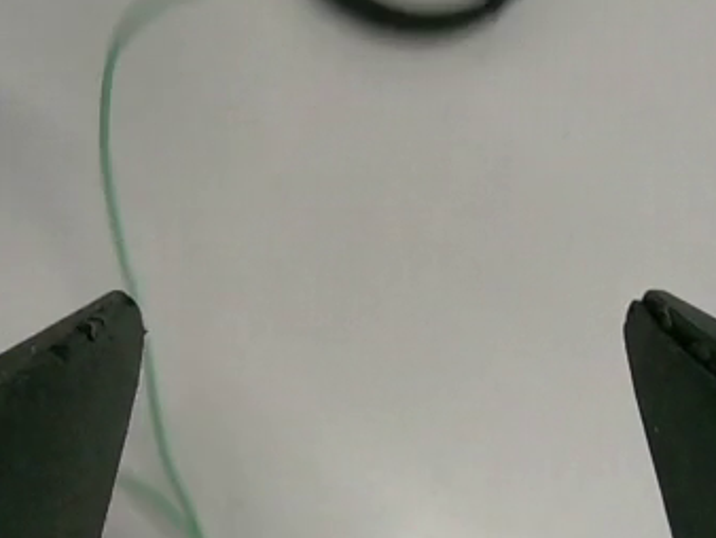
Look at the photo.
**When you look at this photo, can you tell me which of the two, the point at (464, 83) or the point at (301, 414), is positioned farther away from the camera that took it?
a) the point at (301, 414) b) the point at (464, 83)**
b)

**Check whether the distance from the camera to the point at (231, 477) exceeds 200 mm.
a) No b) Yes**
b)

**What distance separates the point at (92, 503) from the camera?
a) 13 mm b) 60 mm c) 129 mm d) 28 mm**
c)

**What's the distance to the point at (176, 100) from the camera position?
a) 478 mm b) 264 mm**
a)

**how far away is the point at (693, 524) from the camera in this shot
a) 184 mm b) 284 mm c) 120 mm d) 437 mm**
c)

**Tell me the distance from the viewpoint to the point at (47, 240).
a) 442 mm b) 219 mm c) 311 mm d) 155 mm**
a)

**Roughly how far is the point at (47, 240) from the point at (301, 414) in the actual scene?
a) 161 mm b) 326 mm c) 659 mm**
a)

